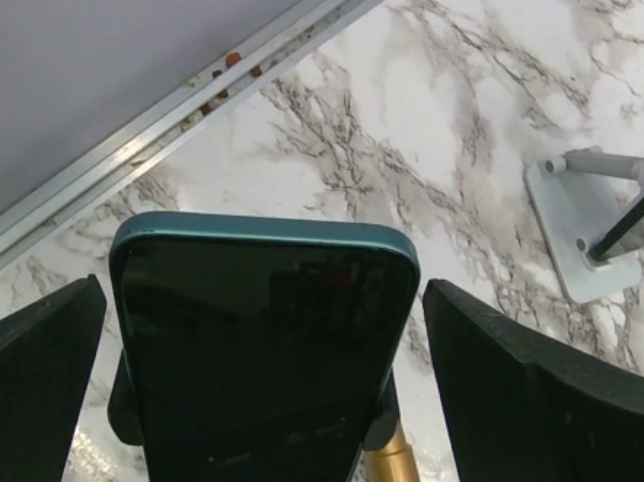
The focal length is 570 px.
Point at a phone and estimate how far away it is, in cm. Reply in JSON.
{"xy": [264, 324], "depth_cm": 13.7}
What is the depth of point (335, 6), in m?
0.447
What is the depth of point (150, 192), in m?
0.392
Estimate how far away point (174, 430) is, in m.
0.169
